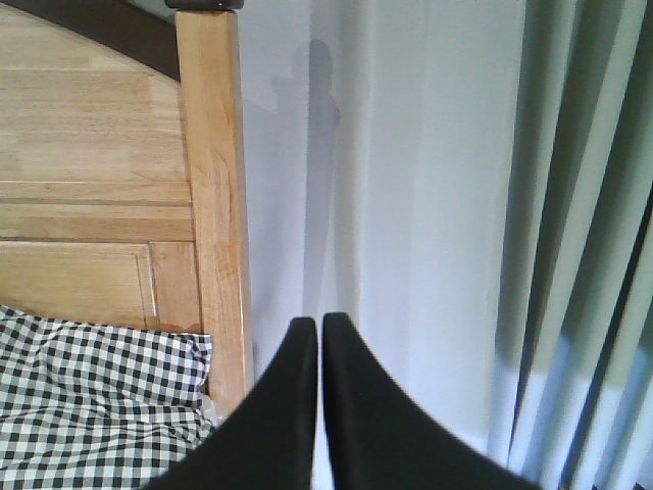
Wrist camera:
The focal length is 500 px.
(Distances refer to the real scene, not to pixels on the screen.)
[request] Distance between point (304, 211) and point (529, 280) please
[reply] approx. 40.9 centimeters
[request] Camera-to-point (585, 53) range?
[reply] approx. 78.5 centimeters
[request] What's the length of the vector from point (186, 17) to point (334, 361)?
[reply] approx. 57.1 centimeters
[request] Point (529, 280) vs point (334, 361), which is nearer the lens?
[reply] point (334, 361)
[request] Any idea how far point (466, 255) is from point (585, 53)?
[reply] approx. 36.1 centimeters
